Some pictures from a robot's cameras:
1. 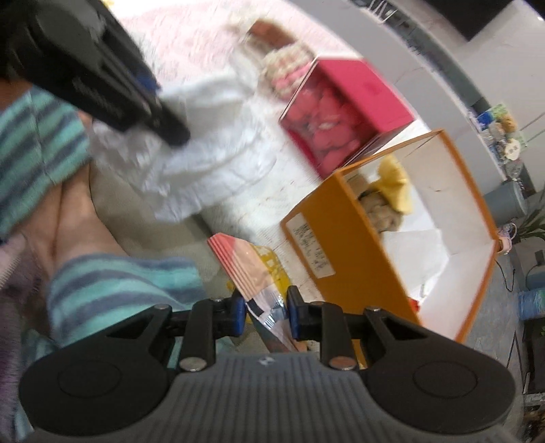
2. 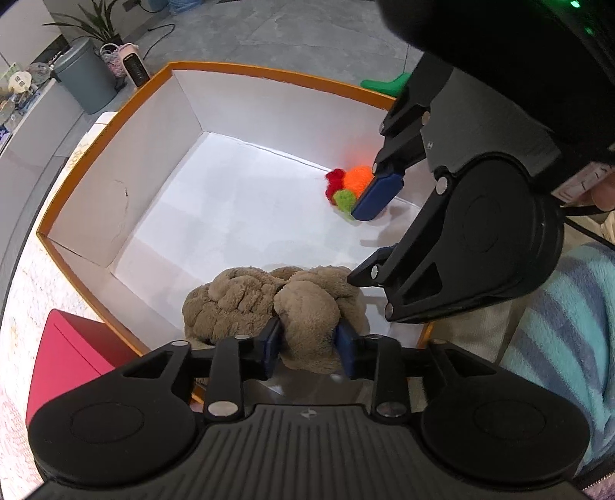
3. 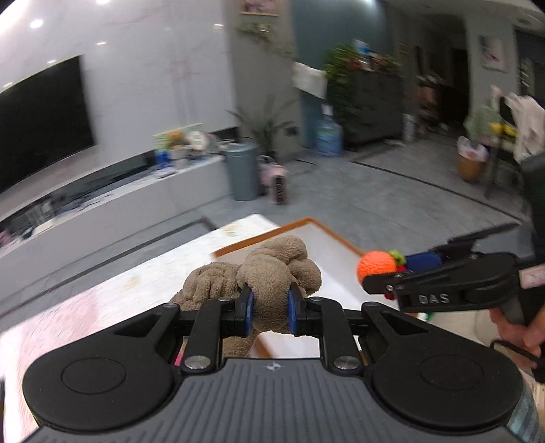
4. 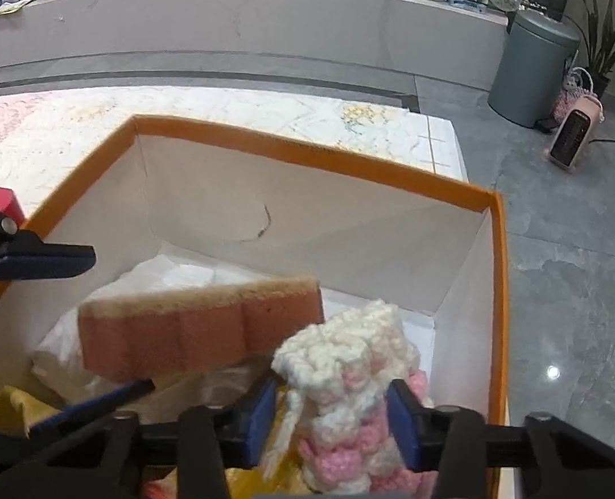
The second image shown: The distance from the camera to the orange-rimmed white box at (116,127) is 19.3 cm.
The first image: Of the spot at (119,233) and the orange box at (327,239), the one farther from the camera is the spot at (119,233).
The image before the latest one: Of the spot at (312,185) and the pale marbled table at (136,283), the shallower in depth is the pale marbled table at (136,283).
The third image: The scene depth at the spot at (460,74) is 308.7 cm.
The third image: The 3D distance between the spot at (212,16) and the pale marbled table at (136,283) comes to 204.4 cm.
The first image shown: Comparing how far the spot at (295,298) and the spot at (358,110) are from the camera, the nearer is the spot at (295,298).
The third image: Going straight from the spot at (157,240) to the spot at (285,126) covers 157.9 cm.
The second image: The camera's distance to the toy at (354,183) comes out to 23.7 cm.
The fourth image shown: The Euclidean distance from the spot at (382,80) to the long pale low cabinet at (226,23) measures 62.1 cm.
